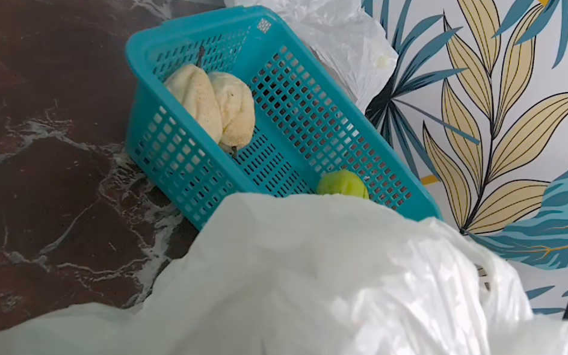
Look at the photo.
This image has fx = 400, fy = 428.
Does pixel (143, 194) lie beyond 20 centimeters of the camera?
yes
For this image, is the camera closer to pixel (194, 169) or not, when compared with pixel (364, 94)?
yes
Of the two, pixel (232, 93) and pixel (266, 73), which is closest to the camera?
pixel (232, 93)
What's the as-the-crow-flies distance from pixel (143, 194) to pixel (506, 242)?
around 67.7 centimeters
